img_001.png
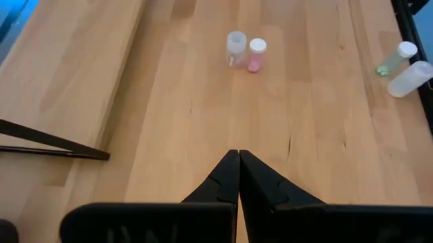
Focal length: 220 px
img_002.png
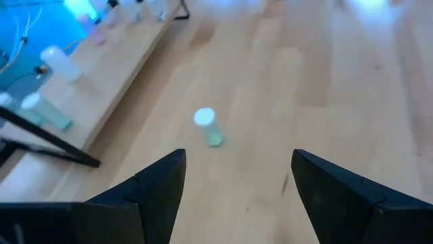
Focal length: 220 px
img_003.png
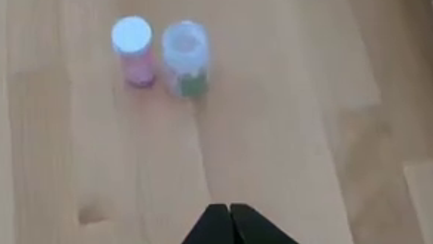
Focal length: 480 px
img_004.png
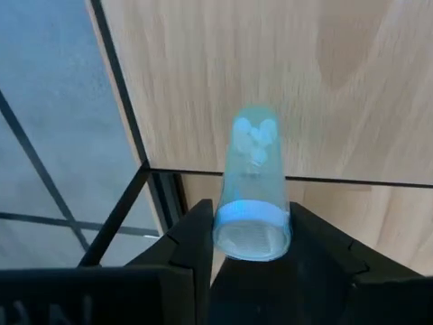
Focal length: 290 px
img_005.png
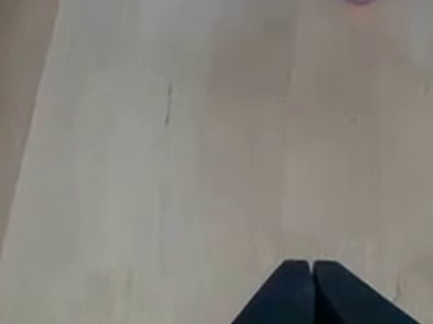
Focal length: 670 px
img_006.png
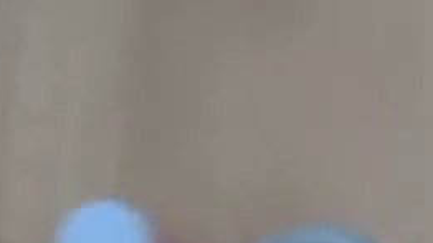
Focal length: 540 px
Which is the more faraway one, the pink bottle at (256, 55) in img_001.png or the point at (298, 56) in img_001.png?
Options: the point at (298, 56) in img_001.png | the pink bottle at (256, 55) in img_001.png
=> the point at (298, 56) in img_001.png
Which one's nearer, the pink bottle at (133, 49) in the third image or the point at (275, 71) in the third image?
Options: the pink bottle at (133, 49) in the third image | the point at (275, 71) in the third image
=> the pink bottle at (133, 49) in the third image
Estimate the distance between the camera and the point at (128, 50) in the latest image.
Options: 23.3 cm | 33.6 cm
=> 23.3 cm
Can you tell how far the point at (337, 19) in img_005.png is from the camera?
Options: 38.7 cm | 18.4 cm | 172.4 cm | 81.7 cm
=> 38.7 cm
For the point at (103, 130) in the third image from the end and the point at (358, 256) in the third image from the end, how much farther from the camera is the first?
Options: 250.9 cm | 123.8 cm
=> 123.8 cm
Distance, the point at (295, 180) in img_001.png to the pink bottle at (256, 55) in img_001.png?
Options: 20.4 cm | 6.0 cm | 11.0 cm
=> 20.4 cm
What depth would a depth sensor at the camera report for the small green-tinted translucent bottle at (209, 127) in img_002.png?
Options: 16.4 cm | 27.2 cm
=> 27.2 cm
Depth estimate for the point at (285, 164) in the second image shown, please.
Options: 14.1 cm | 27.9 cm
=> 27.9 cm
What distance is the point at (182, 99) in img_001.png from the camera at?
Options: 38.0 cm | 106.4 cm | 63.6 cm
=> 38.0 cm
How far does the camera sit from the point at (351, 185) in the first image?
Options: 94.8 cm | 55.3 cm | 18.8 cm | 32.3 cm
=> 32.3 cm
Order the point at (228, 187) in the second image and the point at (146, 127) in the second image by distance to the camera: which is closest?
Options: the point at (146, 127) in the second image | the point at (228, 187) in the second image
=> the point at (228, 187) in the second image
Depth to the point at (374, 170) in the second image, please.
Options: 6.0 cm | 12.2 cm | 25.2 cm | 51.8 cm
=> 25.2 cm
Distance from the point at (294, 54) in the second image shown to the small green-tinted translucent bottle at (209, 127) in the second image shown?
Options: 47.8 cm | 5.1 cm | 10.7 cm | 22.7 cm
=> 22.7 cm
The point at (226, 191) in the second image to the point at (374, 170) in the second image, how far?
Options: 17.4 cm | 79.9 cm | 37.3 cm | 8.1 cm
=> 17.4 cm
